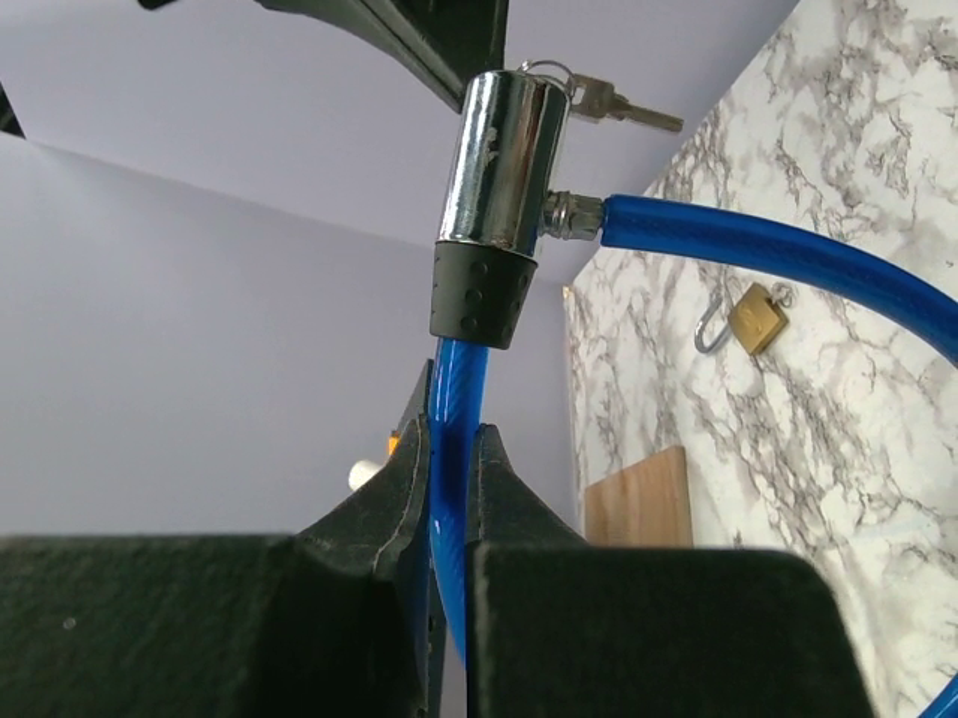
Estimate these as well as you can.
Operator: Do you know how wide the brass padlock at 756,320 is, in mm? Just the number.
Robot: 59
